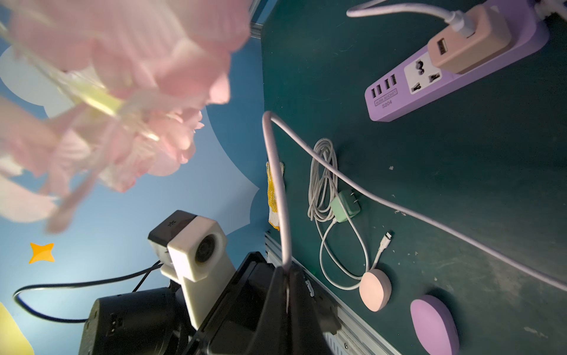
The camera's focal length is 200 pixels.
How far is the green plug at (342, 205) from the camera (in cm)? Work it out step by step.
True span ≈ 4.8 cm
Edge pixels: (332, 210), (357, 199)
Span in pixels = √((357 - 332)² + (210 - 199)²) = 27 px
Distance = focal length · true span / span in pixels = 200 · 4.8 / 27 = 35.6 cm
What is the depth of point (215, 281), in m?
0.163
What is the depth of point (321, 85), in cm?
42.6
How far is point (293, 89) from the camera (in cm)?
52.9
